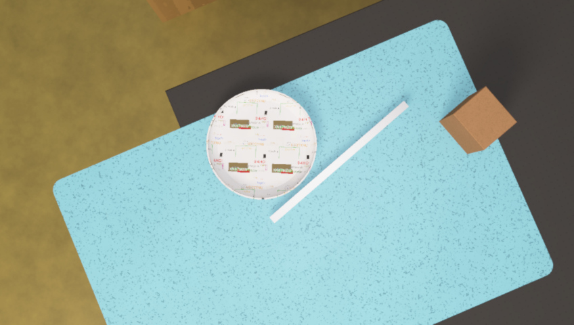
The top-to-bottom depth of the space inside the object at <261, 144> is 0.015 m.
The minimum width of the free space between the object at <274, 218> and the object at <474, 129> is 0.053 m.
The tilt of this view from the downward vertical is 3 degrees.
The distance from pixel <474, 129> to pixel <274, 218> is 0.324 m.
